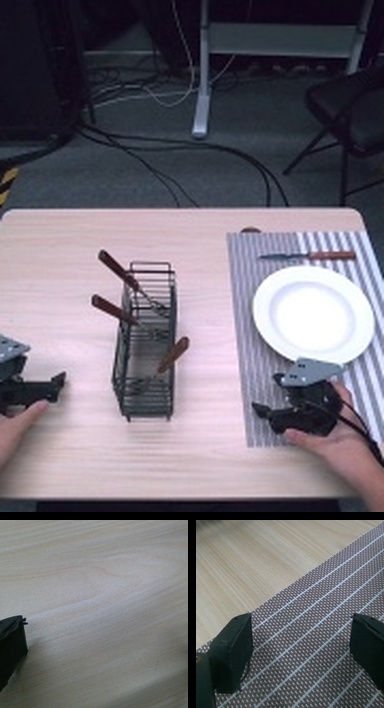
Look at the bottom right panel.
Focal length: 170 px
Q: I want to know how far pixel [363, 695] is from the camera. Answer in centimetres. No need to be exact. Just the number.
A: 9
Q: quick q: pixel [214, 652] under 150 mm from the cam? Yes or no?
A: Yes
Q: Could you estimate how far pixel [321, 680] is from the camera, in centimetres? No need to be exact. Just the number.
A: 10
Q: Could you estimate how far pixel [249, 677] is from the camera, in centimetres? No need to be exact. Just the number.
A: 10
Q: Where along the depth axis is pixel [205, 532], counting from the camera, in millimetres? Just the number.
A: 169
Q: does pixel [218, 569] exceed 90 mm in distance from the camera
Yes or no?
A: Yes
